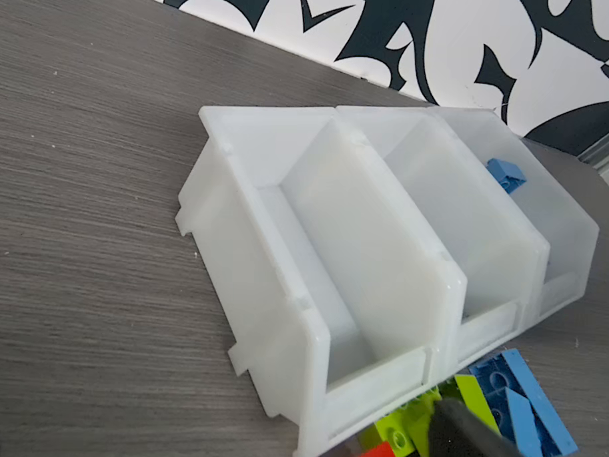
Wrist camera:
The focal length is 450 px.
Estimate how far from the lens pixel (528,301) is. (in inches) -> Roughly 15.5 in.
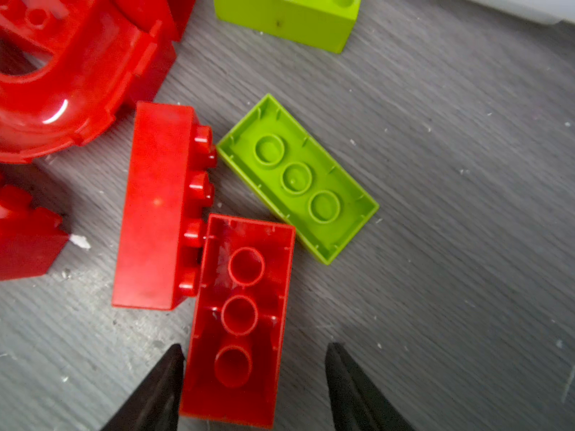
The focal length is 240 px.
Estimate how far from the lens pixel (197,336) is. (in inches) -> Roughly 3.1 in.
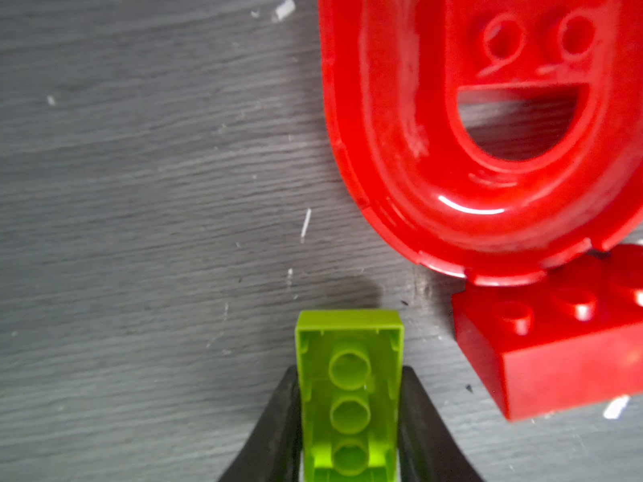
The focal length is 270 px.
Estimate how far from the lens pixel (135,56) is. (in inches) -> Roughly 3.2 in.
